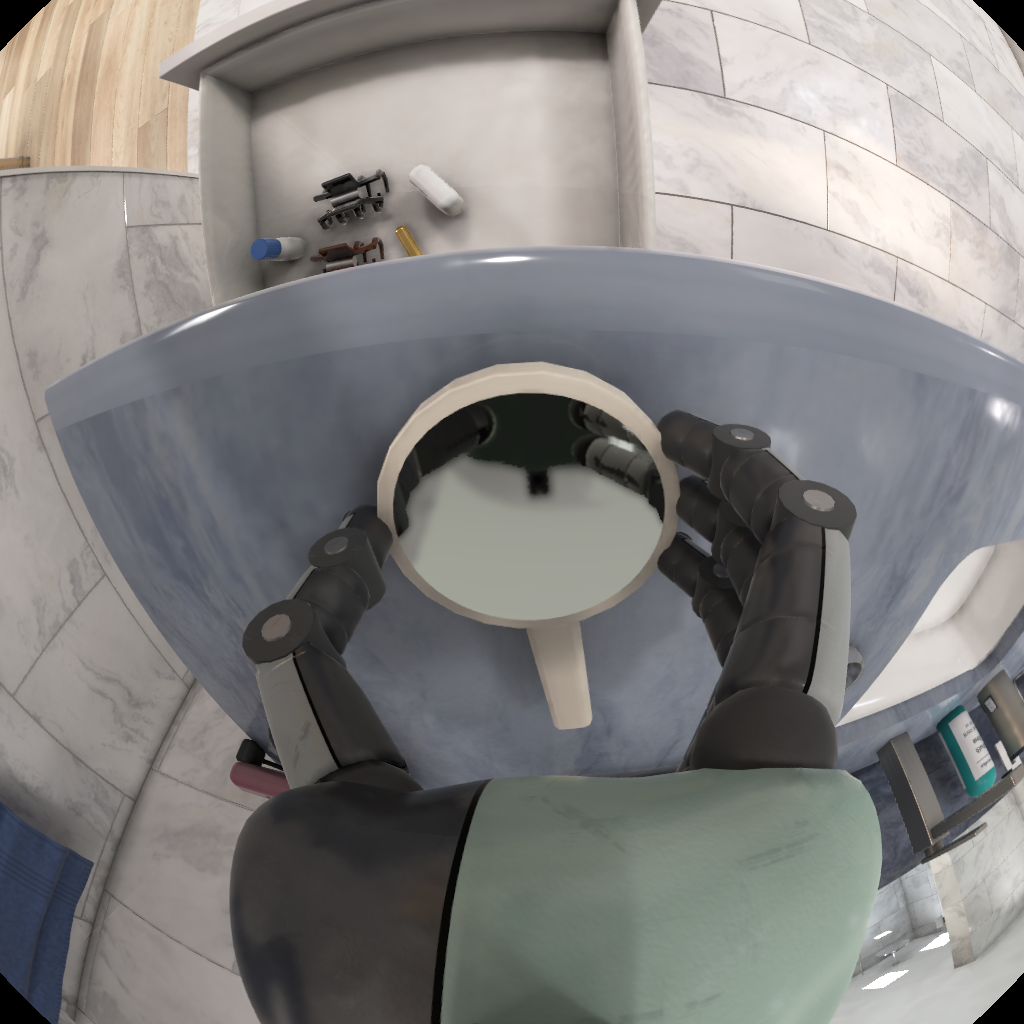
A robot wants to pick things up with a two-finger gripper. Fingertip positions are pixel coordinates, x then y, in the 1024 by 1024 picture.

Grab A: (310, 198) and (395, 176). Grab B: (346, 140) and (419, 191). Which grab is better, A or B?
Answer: A

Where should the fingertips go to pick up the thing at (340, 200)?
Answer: [[316, 180], [388, 228]]

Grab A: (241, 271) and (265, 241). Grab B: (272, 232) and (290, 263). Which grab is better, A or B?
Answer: B

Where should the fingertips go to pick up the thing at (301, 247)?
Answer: [[276, 267], [285, 229]]

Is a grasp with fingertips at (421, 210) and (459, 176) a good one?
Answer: Yes

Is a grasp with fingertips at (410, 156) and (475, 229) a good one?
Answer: Yes

